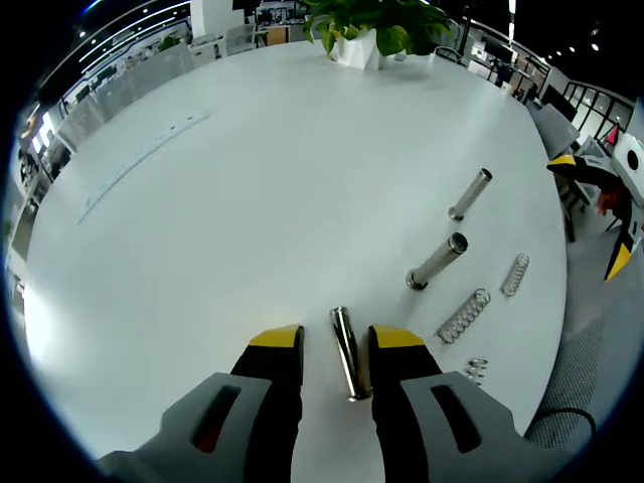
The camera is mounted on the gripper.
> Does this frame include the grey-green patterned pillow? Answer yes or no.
no
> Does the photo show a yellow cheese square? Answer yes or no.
no
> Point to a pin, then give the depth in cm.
(347,352), 11.1 cm
